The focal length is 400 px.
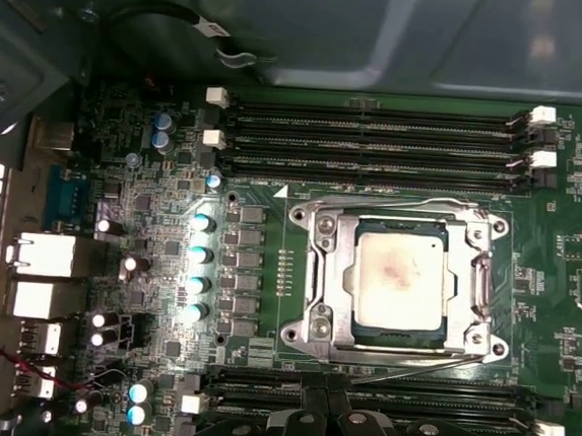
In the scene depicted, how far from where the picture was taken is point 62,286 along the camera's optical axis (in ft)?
0.546

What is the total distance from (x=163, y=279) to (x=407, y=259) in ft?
0.371

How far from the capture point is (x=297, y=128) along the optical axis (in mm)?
193

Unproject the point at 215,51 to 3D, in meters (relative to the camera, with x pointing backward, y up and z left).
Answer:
(-0.175, 0.073, 0.033)

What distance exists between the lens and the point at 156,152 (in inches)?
7.73

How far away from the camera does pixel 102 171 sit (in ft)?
0.641

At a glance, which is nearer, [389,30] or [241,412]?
[389,30]

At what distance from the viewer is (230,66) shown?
0.184 m

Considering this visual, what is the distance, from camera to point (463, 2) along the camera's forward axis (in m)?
0.132

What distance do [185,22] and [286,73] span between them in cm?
5.5

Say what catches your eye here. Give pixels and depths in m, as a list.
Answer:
- cpu cover [337,277]: 0.180 m

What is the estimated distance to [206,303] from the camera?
0.186 meters

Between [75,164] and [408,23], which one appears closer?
[408,23]

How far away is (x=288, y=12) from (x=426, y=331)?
14.3 cm

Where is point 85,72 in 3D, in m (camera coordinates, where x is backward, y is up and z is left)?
(-0.162, 0.059, 0.083)

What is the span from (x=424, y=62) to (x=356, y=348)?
0.420 ft

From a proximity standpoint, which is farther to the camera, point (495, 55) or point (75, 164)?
point (75, 164)

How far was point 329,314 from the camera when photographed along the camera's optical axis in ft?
0.592
